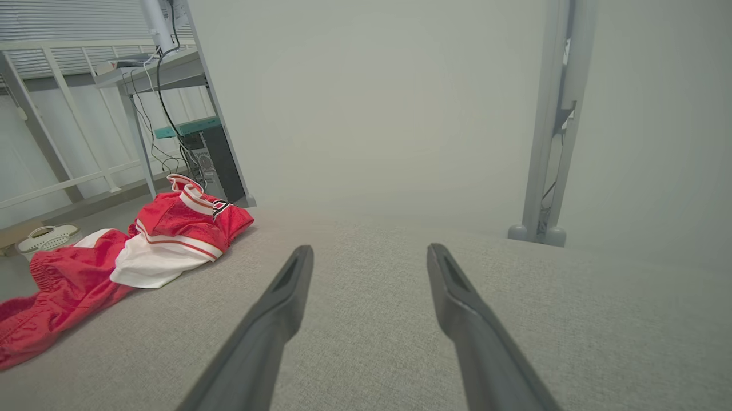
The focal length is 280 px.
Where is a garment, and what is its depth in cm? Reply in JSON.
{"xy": [186, 227], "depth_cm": 36.8}
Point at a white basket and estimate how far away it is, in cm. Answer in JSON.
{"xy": [62, 236], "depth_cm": 116.5}
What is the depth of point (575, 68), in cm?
48.2
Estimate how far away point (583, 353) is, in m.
0.205
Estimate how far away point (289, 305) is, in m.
0.080
